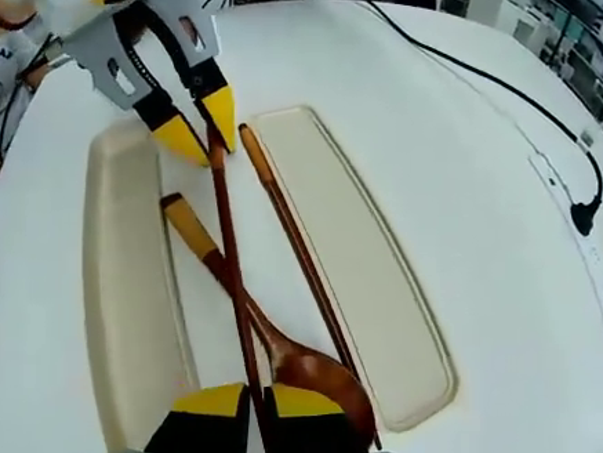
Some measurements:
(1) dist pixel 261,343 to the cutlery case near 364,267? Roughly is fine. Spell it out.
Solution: seven centimetres
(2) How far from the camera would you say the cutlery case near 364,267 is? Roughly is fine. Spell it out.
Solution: sixteen centimetres
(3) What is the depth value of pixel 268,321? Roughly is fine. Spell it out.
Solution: fourteen centimetres
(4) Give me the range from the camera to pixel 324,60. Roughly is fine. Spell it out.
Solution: twenty-eight centimetres
